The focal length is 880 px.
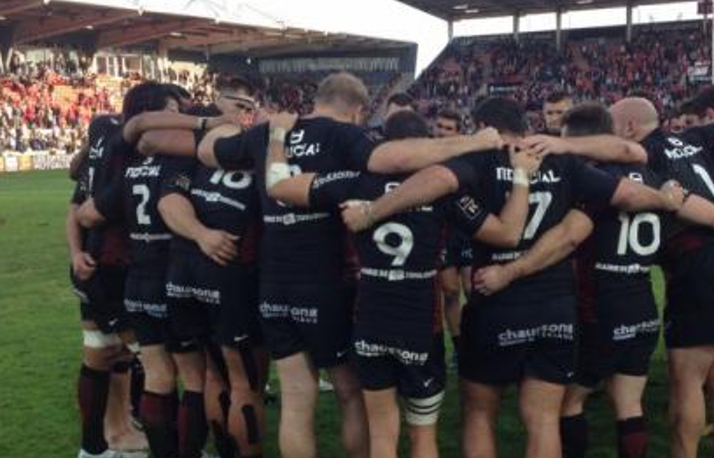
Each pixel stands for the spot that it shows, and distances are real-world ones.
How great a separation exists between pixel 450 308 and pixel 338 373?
260 cm

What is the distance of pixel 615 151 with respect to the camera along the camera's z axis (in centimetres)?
422

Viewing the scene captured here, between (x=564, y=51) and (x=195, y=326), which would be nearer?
(x=195, y=326)

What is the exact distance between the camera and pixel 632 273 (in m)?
4.33

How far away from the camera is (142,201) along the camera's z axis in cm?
503

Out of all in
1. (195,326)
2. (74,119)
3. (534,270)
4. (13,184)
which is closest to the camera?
(534,270)

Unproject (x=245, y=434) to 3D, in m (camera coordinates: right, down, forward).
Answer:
(-0.59, 1.09, 4.71)

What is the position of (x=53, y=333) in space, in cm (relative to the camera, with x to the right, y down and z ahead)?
(-311, 107, 917)

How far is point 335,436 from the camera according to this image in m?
6.01

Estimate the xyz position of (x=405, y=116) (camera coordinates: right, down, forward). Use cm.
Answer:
(26, -61, 472)

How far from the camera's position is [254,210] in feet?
15.4

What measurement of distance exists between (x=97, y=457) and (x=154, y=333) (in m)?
1.05

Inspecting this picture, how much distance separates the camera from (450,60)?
2234 inches

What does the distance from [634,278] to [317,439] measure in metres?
2.59

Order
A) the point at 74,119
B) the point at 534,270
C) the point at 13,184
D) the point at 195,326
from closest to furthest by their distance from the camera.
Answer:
the point at 534,270 < the point at 195,326 < the point at 13,184 < the point at 74,119

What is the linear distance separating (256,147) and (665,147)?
2.16 meters

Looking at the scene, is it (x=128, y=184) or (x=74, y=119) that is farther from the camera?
(x=74, y=119)

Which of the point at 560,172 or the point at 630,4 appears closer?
the point at 560,172

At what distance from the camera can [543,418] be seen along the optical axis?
13.4ft

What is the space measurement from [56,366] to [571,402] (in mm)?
5107

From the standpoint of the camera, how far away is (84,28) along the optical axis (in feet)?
167

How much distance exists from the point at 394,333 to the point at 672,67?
48.5m

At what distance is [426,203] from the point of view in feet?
12.6
